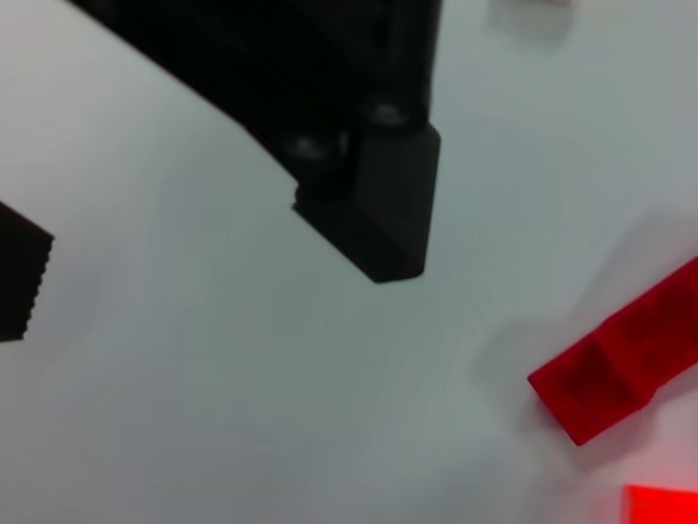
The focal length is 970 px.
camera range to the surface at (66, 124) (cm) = 20.7
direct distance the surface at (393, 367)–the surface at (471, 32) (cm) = 6.7
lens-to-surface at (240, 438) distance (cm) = 19.7
